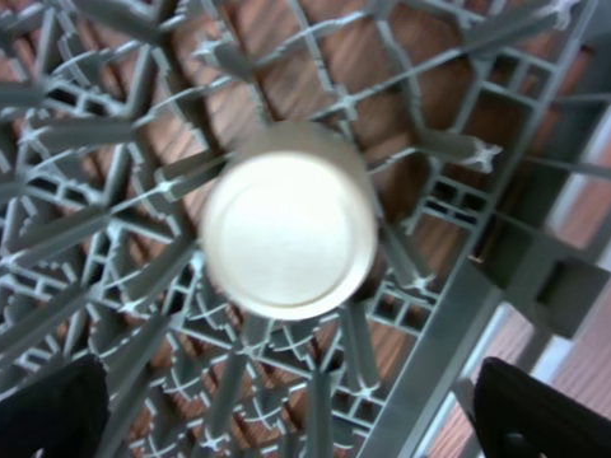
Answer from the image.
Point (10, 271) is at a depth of 24.5 cm.
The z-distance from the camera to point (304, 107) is 23.0 cm.
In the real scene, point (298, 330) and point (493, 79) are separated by 17.3 cm, point to point.
